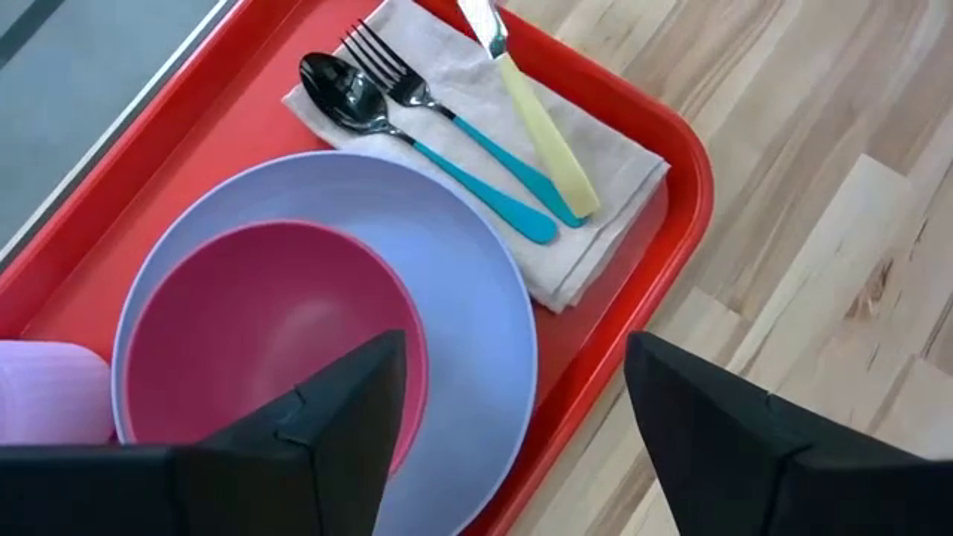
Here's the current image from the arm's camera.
**the depth at the spoon at pixel (346,97)?
a. 319 mm
b. 134 mm
c. 492 mm
d. 207 mm**
a

**left/right + up/down from the tool axis to the spoon at pixel (346,97)
a. 100 mm right, 56 mm up
b. 100 mm right, 56 mm down
c. 100 mm left, 56 mm down
d. 100 mm left, 56 mm up**
d

**hand lined up w/ the folded napkin at pixel (597,224) to within 30 mm?
a. Yes
b. No**
b

**Looking down the gripper's axis, how far ahead of the tips is the pink bowl at pixel (255,350)?
a. 243 mm
b. 91 mm
c. 149 mm
d. 55 mm**
c

**Figure out whether the pink bowl at pixel (255,350) lies left or right of the hand.
a. left
b. right**
a

